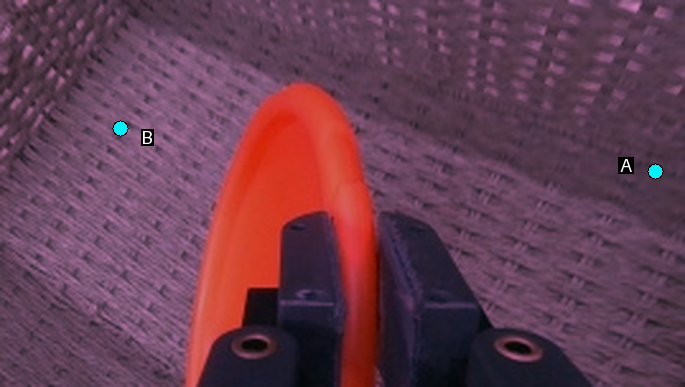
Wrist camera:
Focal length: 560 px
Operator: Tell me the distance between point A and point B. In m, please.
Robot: approx. 0.286m
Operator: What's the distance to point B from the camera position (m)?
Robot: approx. 0.329m
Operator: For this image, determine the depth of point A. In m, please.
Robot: approx. 0.263m
